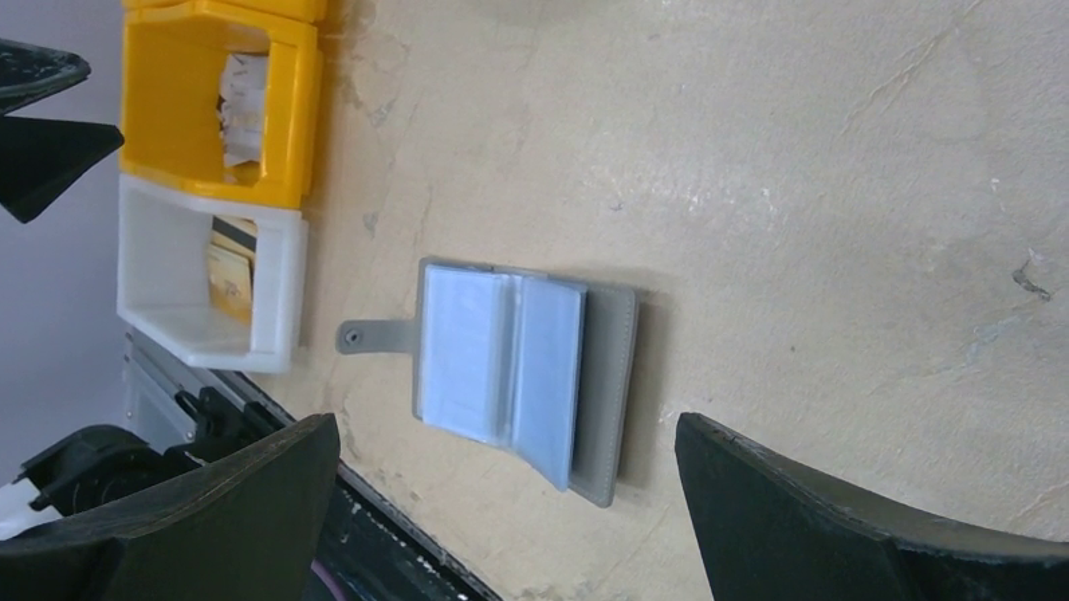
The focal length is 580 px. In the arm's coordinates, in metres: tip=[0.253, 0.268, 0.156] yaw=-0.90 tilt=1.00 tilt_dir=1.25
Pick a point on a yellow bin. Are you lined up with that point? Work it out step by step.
Yellow bin: pixel (189, 32)
Going straight down, the gripper lands at: (714, 382)
Error right in the picture ~ -0.365 m
Error up in the picture ~ 0.238 m
Picture right, in the arm's axes = (cos(yaw), sin(yaw)) = (cos(-0.90), sin(-0.90)) = (0.622, -0.783)
Picture up, in the arm's axes = (-sin(yaw), cos(yaw)) = (0.783, 0.622)
Move = error right * picture right + error up * picture up = -0.365 * (0.622, -0.783) + 0.238 * (0.783, 0.622) = (-0.041, 0.434) m
New position = tip + move = (0.253, 0.268) + (-0.041, 0.434) = (0.212, 0.702) m
Length of the move = sqrt((-0.041)**2 + 0.434**2) = 0.436 m
Lined up (within 0.02 m)? 0.436 >= 0.02, so no
